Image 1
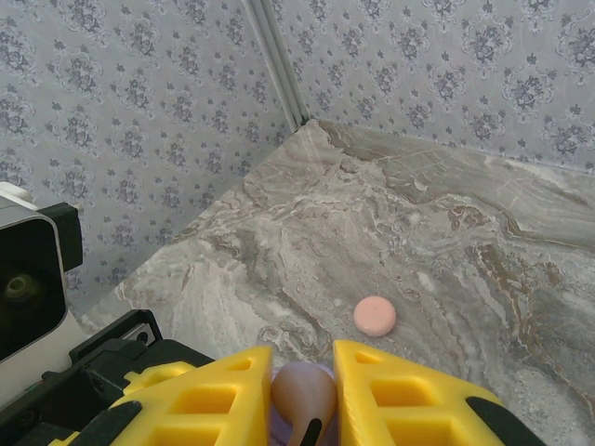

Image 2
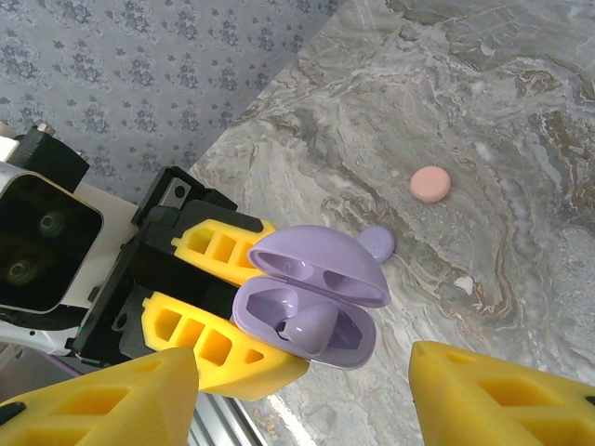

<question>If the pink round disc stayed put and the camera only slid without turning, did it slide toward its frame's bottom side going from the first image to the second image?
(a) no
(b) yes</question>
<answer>(b) yes</answer>
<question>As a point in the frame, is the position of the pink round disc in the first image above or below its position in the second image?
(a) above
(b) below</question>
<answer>(b) below</answer>
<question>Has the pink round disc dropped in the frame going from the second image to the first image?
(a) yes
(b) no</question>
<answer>(a) yes</answer>
